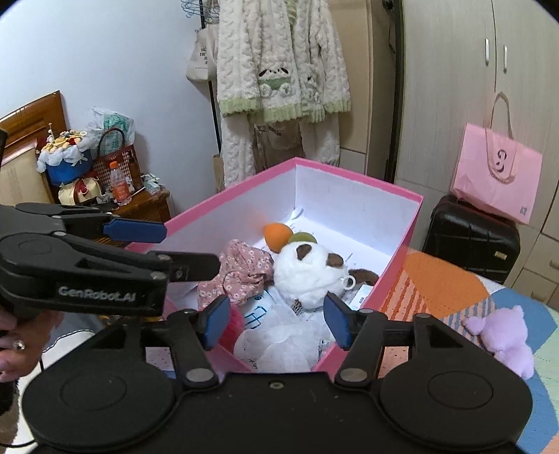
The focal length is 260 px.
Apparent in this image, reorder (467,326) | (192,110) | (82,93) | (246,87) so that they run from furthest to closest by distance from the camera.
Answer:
(192,110) > (82,93) > (246,87) > (467,326)

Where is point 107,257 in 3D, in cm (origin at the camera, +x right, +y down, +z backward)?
(-7.9, 0.7, -10.3)

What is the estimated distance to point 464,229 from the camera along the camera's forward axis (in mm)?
679

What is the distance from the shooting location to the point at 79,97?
76.2 centimetres

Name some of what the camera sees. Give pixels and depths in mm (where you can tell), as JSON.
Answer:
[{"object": "purple plush toy", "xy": [504, 341]}, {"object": "black suitcase", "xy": [469, 240], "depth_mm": 676}, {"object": "patterned quilt", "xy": [440, 283], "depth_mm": 314}, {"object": "wooden bedside cabinet", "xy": [146, 206], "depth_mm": 905}]

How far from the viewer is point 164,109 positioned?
110.3 cm

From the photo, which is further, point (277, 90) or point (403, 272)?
point (277, 90)

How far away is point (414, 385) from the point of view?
0.159ft

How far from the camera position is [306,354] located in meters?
0.186

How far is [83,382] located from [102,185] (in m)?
1.129

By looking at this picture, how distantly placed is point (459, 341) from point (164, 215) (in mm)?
1056

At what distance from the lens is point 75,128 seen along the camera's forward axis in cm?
81.6

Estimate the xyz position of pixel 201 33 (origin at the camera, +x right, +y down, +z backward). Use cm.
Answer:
(-35.8, -99.8, -91.0)

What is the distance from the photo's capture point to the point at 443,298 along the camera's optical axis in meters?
0.291

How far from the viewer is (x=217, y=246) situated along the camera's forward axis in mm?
325

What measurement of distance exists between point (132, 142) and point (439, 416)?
1275 mm

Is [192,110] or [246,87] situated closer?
[246,87]

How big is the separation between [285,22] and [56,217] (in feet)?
2.988
